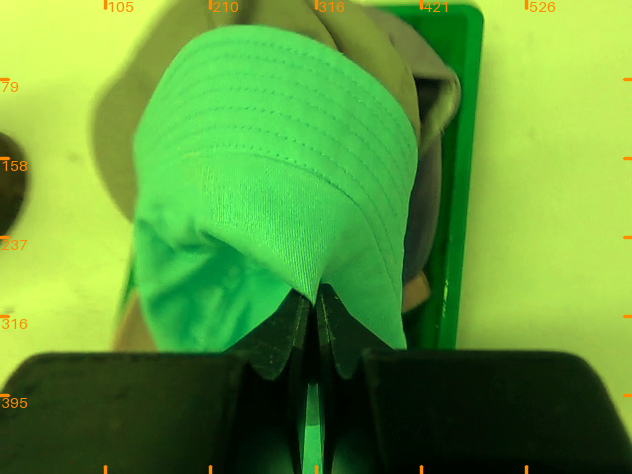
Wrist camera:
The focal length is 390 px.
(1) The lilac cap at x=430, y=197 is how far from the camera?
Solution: 257 millimeters.
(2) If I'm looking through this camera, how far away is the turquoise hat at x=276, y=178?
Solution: 126 millimeters.
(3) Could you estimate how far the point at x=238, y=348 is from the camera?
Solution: 84 millimeters.
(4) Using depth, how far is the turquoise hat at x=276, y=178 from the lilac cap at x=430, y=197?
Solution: 158 millimeters.
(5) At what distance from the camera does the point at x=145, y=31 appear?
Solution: 430 millimeters.
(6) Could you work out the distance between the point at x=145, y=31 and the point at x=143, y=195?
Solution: 375 millimeters.
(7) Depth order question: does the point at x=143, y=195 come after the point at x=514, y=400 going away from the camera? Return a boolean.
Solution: True
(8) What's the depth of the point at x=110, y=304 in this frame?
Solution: 372 millimeters.
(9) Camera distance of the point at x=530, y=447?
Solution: 29 millimeters.
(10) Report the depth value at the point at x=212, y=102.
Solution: 135 millimeters.
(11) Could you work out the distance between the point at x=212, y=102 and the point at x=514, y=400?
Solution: 130 millimeters.
